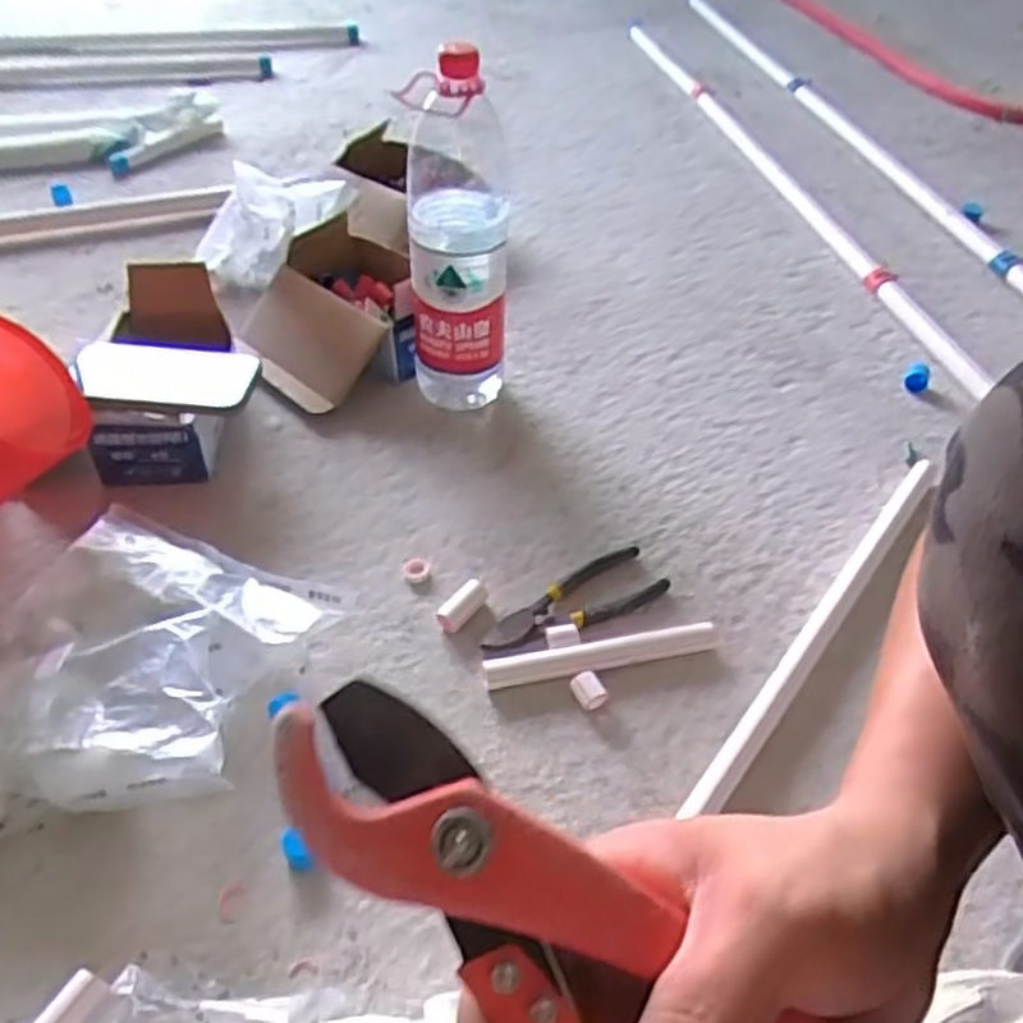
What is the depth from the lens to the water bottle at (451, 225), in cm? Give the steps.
Opposite edges: (444, 43), (474, 410)
Physical size across the view ≈ 33.6 cm
Apparent size = sqrt((474 - 444)^2 + (410 - 43)^2) = 368 px
Focal length ≈ 870 px
Depth = focal length * physical size / apparent size = 870 * 33.6 / 368 = 79.4 cm
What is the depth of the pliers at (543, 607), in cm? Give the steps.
Opposite edges: (484, 650), (638, 548)
Physical size across the view ≈ 14.5 cm
Apparent size = sqrt((638 - 484)^2 + (650 - 548)^2) = 185 px
Depth = focal length * physical size / apparent size = 870 * 14.5 / 185 = 68.2 cm
